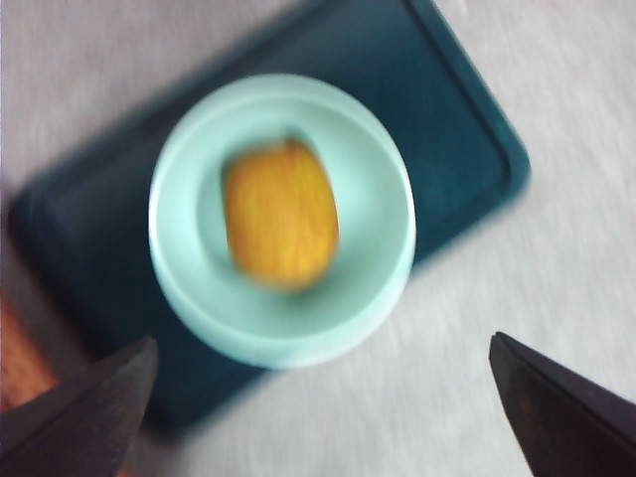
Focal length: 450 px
1. I need to point straight at the yellow-brown fruit. How much left/right, how much up/down?
[1] right: 2.3 cm, then up: 0.5 cm
[2] left: 2.3 cm, then up: 0.5 cm
2
2. Camera view: the teal-green bowl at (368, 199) left or right of the gripper?
[1] left
[2] right
2
3. In the direction the gripper is pointing, how far off is the yellow-brown fruit?
[1] 20.8 cm
[2] 10.9 cm
[3] 39.8 cm
2
4. Can you tell how far the teal-green bowl is from the camera?
[1] 39.7 cm
[2] 24.9 cm
2
